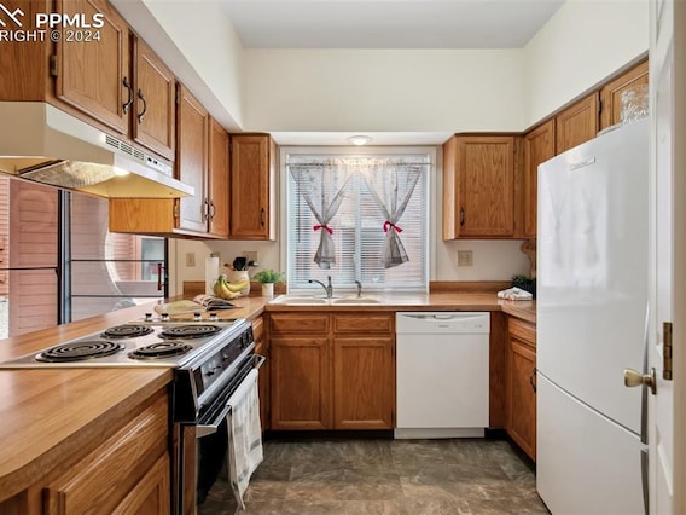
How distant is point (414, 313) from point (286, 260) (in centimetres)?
116

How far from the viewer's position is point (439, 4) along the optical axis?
2.39 metres

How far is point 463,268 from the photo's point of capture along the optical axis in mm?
3274

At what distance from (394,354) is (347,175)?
147cm

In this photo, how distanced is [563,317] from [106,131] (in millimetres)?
1877

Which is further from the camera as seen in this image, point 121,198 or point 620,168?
point 121,198

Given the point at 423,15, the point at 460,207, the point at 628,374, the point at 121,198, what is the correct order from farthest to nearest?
the point at 460,207
the point at 423,15
the point at 121,198
the point at 628,374

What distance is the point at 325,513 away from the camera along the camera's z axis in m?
1.91

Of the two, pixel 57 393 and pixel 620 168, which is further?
pixel 620 168

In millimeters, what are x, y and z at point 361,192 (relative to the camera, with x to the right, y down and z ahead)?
(152, -524, 3310)

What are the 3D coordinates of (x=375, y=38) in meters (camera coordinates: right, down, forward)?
(0.22, -1.48, 2.75)

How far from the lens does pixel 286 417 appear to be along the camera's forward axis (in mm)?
2636

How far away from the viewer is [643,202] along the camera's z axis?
1214mm

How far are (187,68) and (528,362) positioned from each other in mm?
2335

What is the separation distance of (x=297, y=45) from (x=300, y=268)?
1.65 m

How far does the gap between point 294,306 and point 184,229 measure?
85 cm

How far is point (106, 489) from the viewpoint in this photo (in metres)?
0.87

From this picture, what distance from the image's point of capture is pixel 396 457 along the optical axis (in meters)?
2.43

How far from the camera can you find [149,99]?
1.79 metres

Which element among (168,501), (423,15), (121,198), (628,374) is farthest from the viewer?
(423,15)

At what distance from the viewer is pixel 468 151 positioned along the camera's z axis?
2.97m

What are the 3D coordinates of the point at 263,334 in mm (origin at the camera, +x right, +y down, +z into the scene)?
(-505, 489, 2599)

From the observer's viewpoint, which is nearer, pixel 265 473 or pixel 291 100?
pixel 265 473
